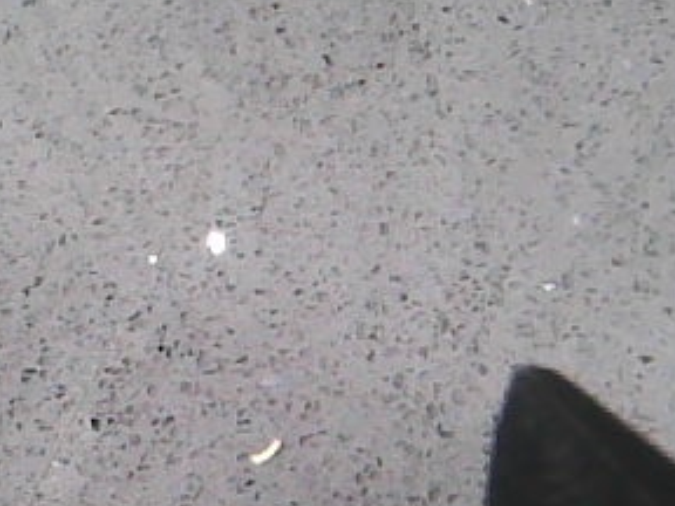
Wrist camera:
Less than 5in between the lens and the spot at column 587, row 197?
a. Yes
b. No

b.

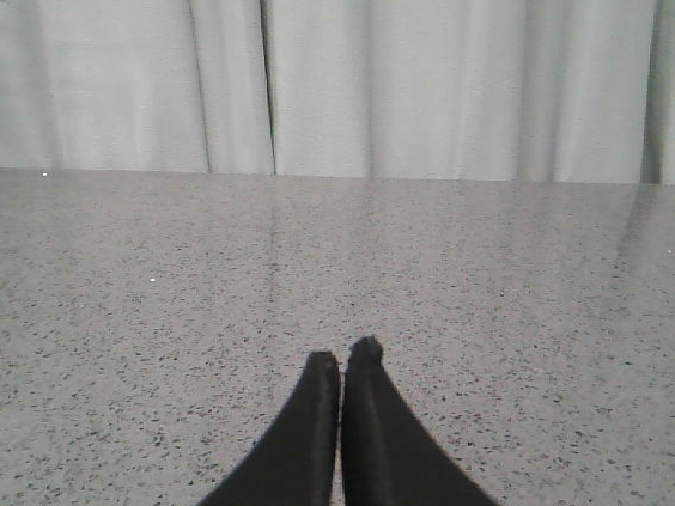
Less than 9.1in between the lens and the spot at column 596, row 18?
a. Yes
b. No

b.

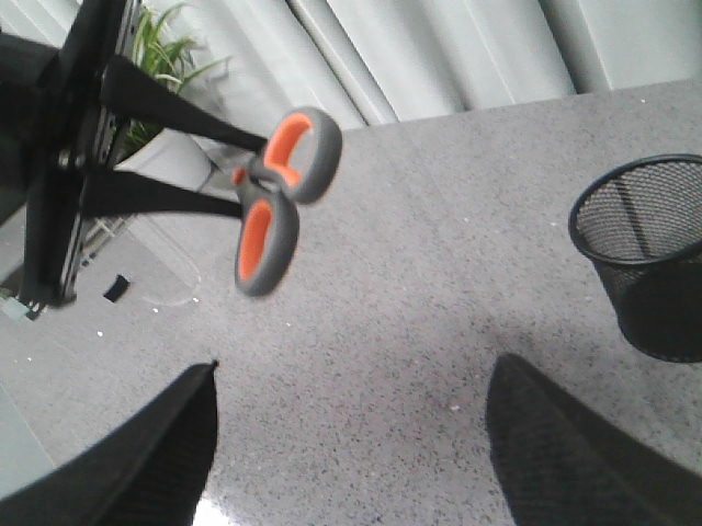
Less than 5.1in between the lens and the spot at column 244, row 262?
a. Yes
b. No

b.

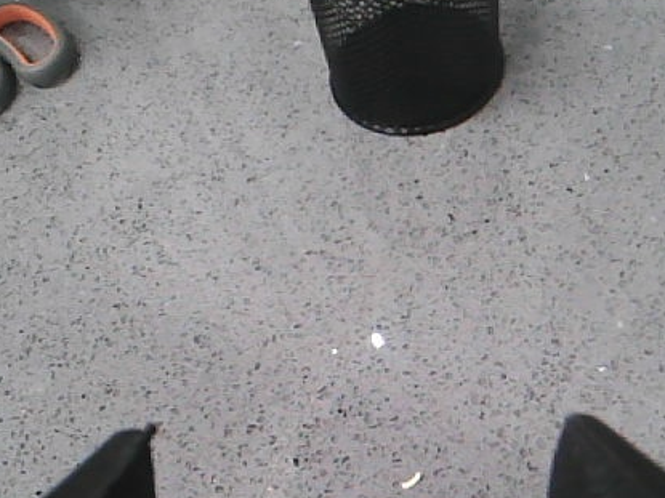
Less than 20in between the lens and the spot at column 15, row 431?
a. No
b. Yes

b.

